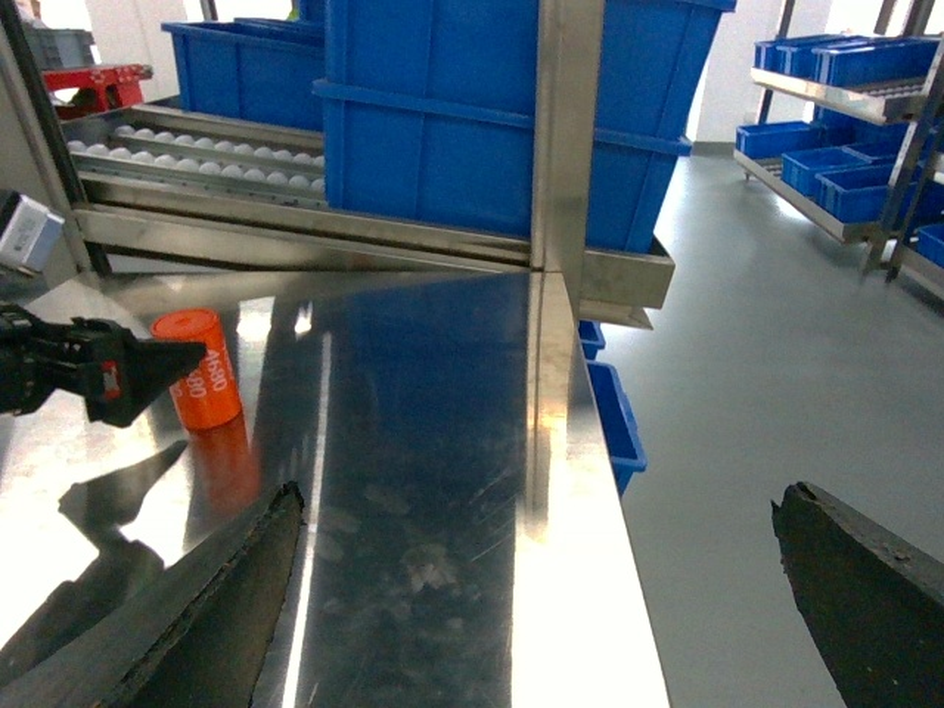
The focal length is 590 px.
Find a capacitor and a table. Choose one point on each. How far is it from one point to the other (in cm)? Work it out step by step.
Capacitor: at (208, 387), depth: about 44.7 cm
Table: at (444, 488), depth: about 40.8 cm
Offset in the image plane: about 19.4 cm
Depth offset = 44.7 - 40.8 = 3.9 cm
Straight-line distance = sqrt(offset in the image plane^2 + depth offset^2) = sqrt(19.4^2 + 3.9^2) = 19.8 cm
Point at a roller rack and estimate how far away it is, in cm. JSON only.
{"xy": [223, 155], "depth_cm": 104.2}
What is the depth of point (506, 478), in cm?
41.7
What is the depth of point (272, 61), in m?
1.140
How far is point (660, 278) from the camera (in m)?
0.804
